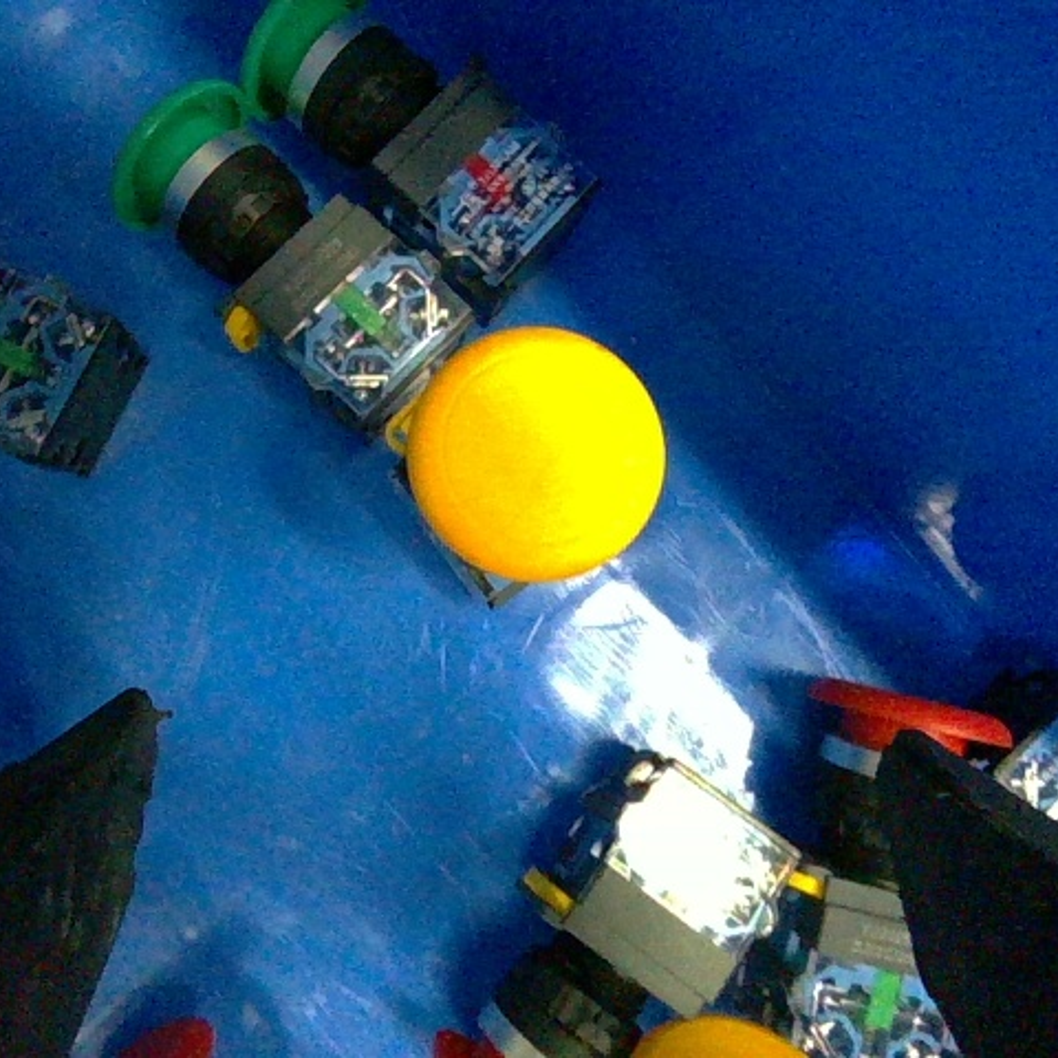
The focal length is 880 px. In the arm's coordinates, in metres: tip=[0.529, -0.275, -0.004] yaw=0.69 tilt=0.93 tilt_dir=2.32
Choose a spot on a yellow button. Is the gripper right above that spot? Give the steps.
Yellow button: at (534, 455)
Going straight down, the gripper lands at: (497, 819)
Offset right in the image: about 0.005 m
Offset up in the image: about 0.040 m
Image right, in the arm's axes = (cos(yaw), sin(yaw)) = (cos(0.69), sin(0.69)) = (0.771, 0.637)
Image up, in the arm's axes = (-sin(yaw), cos(yaw)) = (-0.637, 0.771)
Move = offset right * image right + offset up * image up = 0.005 * (0.771, 0.637) + 0.040 * (-0.637, 0.771) = (-0.022, 0.034) m
Goal = tip + move = (0.529, -0.275) + (-0.022, 0.034) = (0.507, -0.241) m
Length of the move = sqrt((-0.022)^2 + 0.034^2) = 0.040 m
Lined up (within 0.02 m)? 0.040 >= 0.02, so no
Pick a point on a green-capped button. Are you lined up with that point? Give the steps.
Green-capped button: at (203, 164)
Going straight down, the gripper lands at: (497, 819)
Offset right in the image: about -0.058 m
Offset up in the image: about 0.121 m
Image right, in the arm's axes = (cos(yaw), sin(yaw)) = (cos(0.69), sin(0.69)) = (0.771, 0.637)
Image up, in the arm's axes = (-sin(yaw), cos(yaw)) = (-0.637, 0.771)
Move = offset right * image right + offset up * image up = -0.058 * (0.771, 0.637) + 0.121 * (-0.637, 0.771) = (-0.122, 0.056) m
Goal = tip + move = (0.529, -0.275) + (-0.122, 0.056) = (0.407, -0.219) m
Length of the move = sqrt((-0.122)^2 + 0.056^2) = 0.134 m
Lined up (within 0.02 m)? 0.134 >= 0.02, so no
